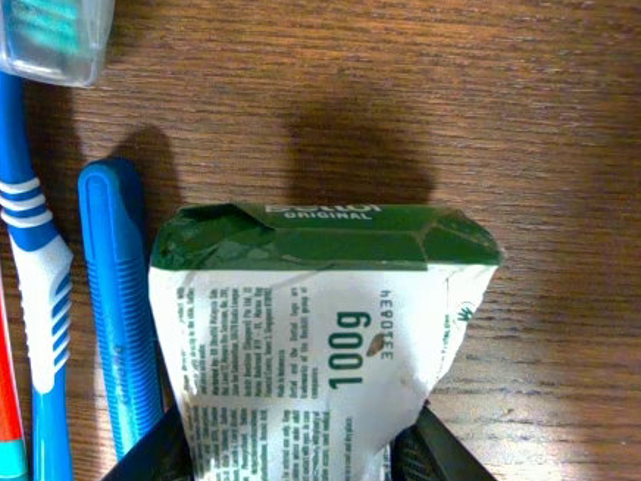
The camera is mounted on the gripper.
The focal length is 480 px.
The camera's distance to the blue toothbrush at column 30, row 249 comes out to 9.8 centimeters.
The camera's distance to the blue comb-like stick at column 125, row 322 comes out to 10.1 centimeters.
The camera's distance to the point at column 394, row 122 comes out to 9.5 centimeters.
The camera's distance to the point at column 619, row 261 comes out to 10.1 centimeters.
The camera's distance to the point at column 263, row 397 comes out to 7.6 centimeters.
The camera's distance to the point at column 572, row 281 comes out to 10.3 centimeters.
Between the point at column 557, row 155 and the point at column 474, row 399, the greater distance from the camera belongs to the point at column 474, row 399.
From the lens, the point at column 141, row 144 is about 9.9 centimeters away.
